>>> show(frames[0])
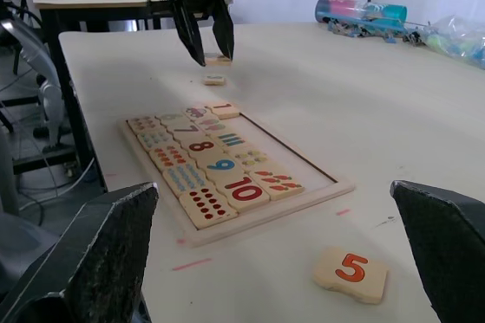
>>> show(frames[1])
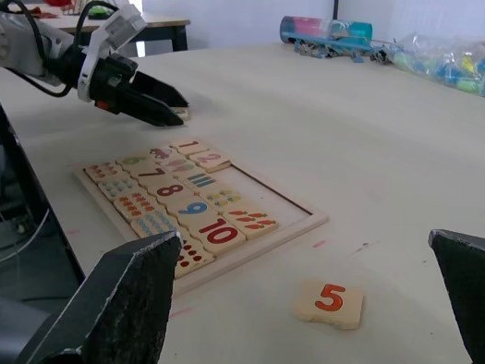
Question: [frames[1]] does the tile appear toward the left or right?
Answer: right

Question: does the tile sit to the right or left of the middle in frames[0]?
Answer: right

